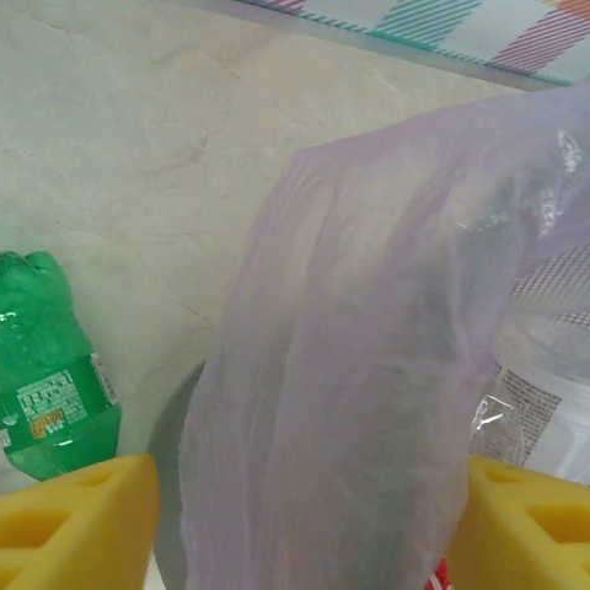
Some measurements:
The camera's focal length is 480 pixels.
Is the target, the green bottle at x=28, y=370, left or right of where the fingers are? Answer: left
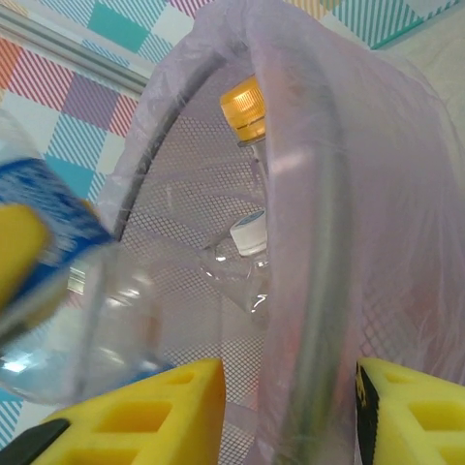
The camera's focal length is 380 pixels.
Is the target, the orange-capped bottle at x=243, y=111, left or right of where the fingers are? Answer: left
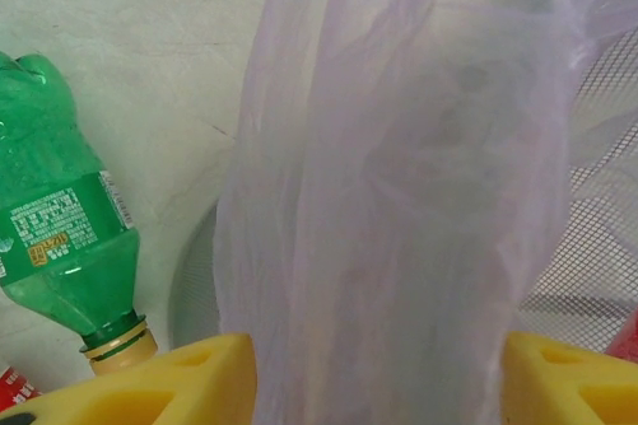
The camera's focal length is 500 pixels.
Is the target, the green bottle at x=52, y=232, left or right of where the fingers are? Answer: left
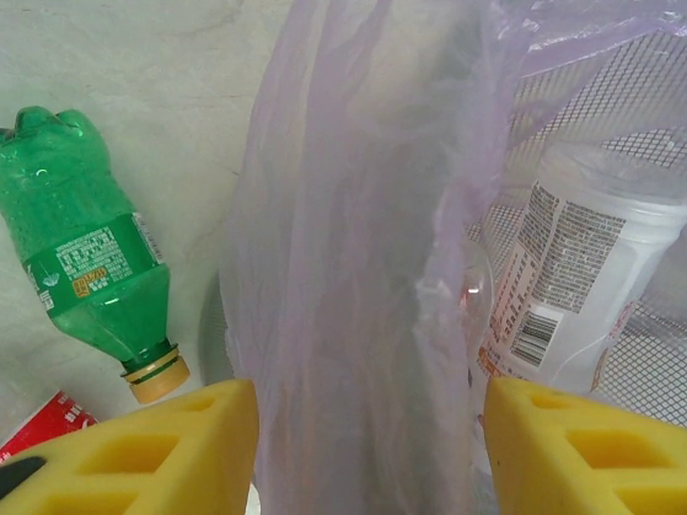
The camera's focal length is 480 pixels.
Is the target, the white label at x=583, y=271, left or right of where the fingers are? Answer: right
